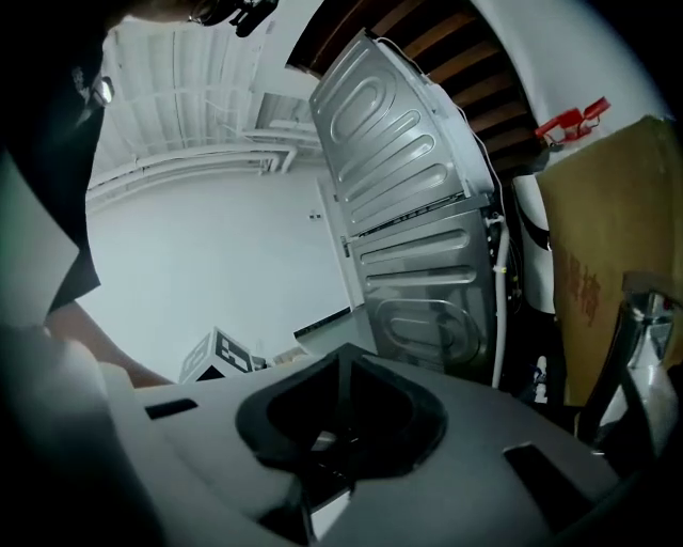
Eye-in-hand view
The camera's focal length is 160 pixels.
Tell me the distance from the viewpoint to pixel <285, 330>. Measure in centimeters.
About 187.5 cm from the camera.
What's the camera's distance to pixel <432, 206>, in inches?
Maybe 15.0 in.
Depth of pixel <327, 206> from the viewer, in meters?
Depth: 2.247 m.
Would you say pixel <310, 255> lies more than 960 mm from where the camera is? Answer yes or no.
Yes
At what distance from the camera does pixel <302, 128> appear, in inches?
53.2 in, roughly.
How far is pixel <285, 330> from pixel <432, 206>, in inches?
Just about 77.3 in.
